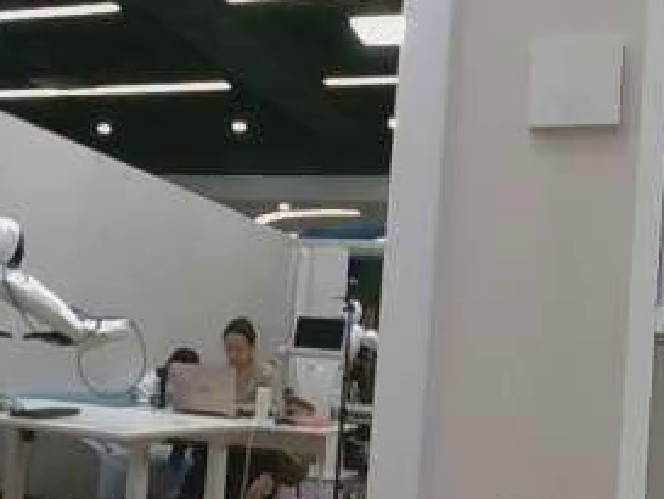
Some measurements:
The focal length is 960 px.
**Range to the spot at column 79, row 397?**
4.09 m

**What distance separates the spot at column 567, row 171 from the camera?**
0.98 m

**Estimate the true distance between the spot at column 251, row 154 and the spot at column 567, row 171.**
5.75 m

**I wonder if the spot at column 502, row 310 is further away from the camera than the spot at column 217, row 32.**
no

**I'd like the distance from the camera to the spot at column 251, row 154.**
6.64 m

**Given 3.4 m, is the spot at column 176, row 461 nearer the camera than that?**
no

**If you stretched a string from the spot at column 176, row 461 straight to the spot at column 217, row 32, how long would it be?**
3.18 m

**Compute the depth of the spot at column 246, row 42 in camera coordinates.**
6.56 m

